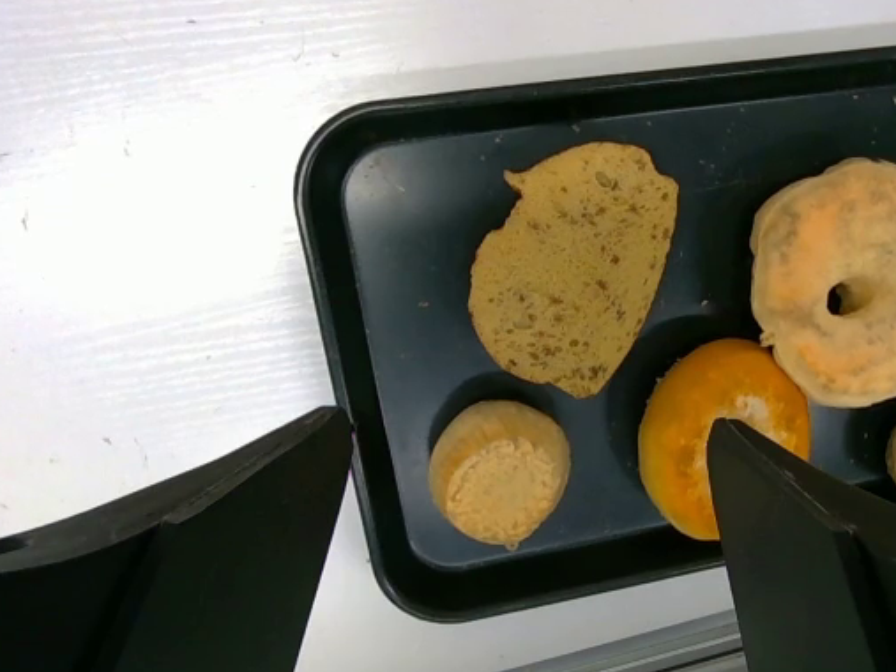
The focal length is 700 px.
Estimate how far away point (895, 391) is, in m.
0.312
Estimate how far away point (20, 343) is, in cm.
28.9
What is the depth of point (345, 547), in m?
0.339
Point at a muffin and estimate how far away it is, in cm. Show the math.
Location: (499, 471)
Opposite edges: (466, 534), (530, 407)
Size in pixels = √((530 - 466)² + (534 - 407)²) = 142 px
True size ≈ 6.3 cm
Distance from the camera = focal length · true size / size in pixels = 700 · 6.3 / 142 = 31.1 cm
